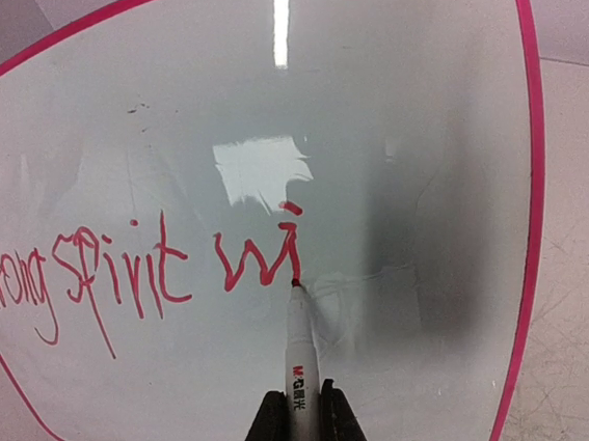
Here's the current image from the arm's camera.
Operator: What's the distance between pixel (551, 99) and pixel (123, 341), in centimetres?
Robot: 50.2
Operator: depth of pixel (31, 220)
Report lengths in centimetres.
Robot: 15.9
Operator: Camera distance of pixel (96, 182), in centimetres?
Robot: 14.4
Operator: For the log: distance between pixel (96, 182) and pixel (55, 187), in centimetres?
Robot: 2.9
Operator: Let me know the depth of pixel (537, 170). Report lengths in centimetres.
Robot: 11.3
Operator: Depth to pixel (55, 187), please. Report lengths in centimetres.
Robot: 14.9
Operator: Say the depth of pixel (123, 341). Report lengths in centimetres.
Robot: 17.1
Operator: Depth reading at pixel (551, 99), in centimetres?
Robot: 35.2
